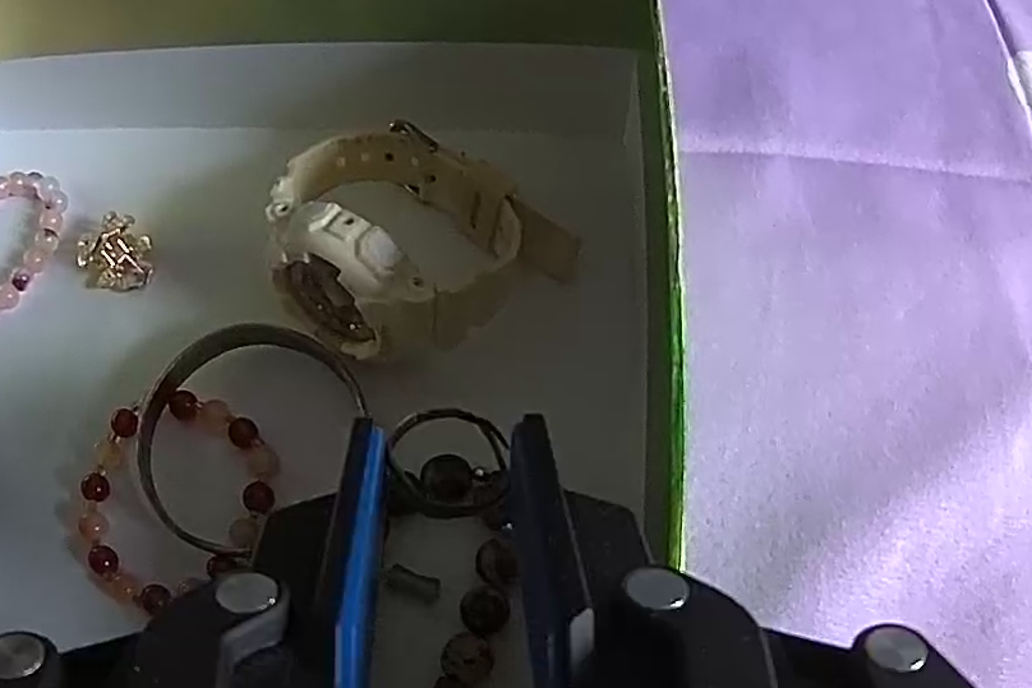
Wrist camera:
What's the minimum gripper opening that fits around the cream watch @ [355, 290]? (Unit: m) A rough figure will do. 0.07
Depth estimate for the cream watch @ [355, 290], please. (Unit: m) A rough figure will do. 0.18
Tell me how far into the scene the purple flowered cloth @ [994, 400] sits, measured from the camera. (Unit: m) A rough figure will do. 0.18
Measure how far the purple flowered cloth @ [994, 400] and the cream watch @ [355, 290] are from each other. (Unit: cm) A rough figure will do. 18
